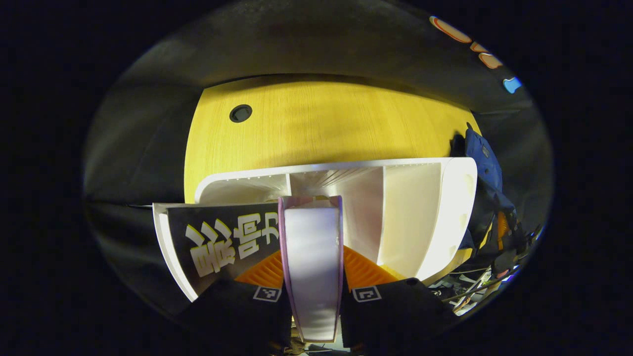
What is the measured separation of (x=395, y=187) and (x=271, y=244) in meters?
0.213

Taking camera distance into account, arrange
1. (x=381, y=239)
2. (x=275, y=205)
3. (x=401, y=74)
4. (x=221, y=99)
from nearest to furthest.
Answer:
(x=381, y=239) → (x=275, y=205) → (x=401, y=74) → (x=221, y=99)

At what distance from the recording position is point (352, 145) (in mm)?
338

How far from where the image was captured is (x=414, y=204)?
0.650 ft

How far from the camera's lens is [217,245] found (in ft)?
0.318

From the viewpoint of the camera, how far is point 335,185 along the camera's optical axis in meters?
0.302

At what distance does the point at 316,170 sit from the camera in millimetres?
117

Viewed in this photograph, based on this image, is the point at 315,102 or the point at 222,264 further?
the point at 315,102

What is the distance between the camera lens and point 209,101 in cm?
30.7

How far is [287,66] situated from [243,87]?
0.499ft

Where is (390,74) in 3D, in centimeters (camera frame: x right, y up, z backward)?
(18.0, 29.7, -27.4)

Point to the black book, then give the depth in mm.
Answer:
[222, 242], 103 mm

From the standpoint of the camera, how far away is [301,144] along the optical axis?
325 millimetres

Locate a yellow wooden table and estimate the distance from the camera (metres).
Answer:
(321,123), 0.337 metres

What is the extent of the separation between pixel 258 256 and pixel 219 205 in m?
0.083

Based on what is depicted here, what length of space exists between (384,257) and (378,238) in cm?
20.5

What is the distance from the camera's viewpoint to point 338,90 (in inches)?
13.97

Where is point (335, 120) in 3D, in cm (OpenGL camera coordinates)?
(4.2, 15.9, -34.3)

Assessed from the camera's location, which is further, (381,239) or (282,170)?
(381,239)
